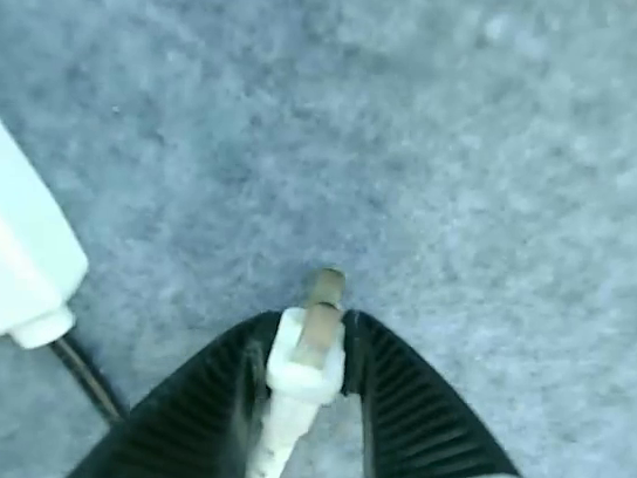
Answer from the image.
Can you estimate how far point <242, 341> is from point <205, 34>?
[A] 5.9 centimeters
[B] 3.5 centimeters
A

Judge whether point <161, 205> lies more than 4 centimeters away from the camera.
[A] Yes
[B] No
A

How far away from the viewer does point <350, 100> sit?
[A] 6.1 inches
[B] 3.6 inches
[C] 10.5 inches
B

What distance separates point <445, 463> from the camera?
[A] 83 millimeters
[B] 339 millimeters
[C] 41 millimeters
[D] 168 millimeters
A

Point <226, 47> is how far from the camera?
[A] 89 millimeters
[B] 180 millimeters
A

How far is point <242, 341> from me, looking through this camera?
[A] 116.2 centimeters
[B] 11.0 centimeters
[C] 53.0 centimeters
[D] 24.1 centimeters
B

